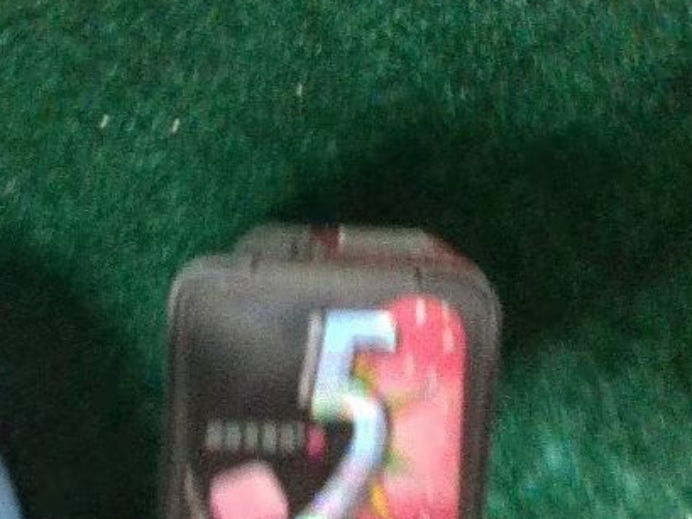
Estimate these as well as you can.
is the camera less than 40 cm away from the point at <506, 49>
Yes.
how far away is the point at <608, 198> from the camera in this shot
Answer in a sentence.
Seen from the camera, the point at <608, 198> lies at a depth of 20.3 cm.
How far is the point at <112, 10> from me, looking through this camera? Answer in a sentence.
Along the camera's viewing axis, the point at <112, 10> is 19.6 cm out.
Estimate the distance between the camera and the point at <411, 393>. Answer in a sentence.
From where the picture was taken, the point at <411, 393> is about 12.8 cm away.
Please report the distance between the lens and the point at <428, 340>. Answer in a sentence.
The depth of the point at <428, 340> is 12.7 cm.
